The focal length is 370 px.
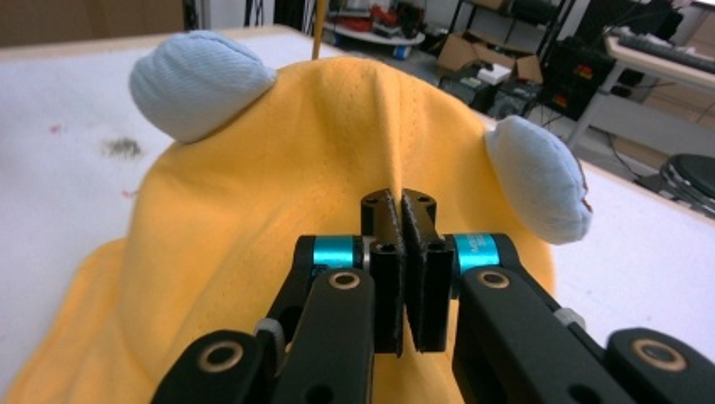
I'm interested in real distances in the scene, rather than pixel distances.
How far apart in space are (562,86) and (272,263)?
281.1 cm

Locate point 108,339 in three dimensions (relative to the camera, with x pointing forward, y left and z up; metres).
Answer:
(0.151, 0.103, -0.057)

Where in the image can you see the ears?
(201, 83)

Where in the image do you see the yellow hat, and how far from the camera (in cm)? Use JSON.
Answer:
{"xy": [252, 202], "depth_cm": 16.0}

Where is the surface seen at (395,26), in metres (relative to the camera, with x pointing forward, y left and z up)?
(2.660, -0.278, 1.279)

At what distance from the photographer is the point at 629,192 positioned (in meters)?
0.374

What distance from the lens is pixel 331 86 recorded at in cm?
15.4

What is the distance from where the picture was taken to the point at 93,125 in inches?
10.79

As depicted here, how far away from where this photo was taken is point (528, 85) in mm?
1711

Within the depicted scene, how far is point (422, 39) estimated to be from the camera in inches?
110.81

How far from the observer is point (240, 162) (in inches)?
6.35

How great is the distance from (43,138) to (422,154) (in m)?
0.262

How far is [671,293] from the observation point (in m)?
0.262

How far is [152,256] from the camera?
0.486ft

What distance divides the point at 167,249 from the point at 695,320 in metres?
0.325

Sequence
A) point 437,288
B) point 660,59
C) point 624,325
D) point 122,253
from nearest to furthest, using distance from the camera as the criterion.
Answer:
point 437,288, point 122,253, point 624,325, point 660,59

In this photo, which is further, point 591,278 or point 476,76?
point 476,76

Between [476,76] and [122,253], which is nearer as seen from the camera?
[122,253]

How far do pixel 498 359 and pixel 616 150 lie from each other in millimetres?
2696
